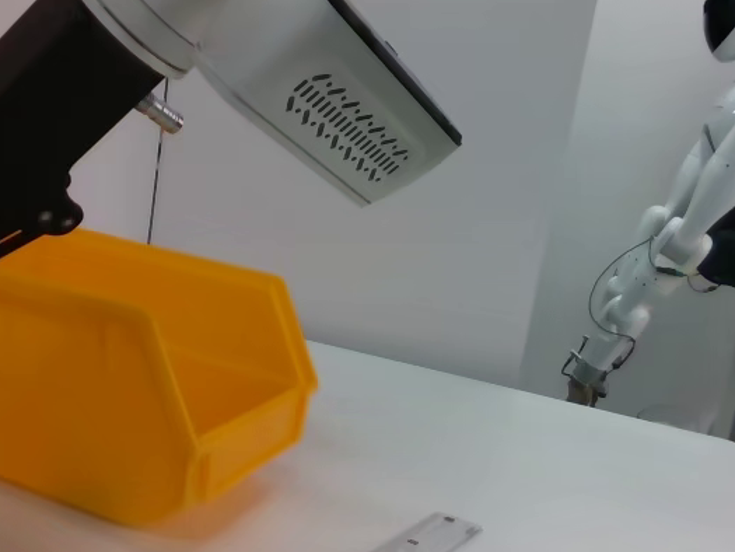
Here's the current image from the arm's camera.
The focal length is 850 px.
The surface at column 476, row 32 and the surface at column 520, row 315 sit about 27 cm from each other.
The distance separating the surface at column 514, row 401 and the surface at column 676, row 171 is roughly 166 cm.
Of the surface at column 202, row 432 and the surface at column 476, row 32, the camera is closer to the surface at column 202, row 432.
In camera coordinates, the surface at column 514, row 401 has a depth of 75 cm.
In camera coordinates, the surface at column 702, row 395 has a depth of 219 cm.
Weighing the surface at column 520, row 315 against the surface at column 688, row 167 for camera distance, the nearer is the surface at column 520, row 315.
